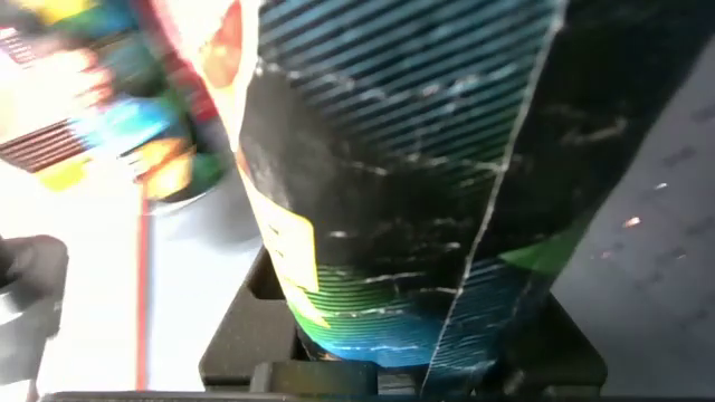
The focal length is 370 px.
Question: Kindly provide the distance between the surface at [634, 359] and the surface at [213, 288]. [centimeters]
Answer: About 27.6 centimeters.

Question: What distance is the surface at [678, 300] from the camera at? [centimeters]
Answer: It's about 20.7 centimeters away.

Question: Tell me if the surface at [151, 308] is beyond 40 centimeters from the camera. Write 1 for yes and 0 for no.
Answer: 0

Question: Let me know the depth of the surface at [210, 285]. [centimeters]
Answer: Close to 27.8 centimeters.

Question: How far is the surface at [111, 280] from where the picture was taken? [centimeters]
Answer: Roughly 28.9 centimeters from the viewpoint.

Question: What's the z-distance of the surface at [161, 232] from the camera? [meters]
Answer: About 0.315 meters.

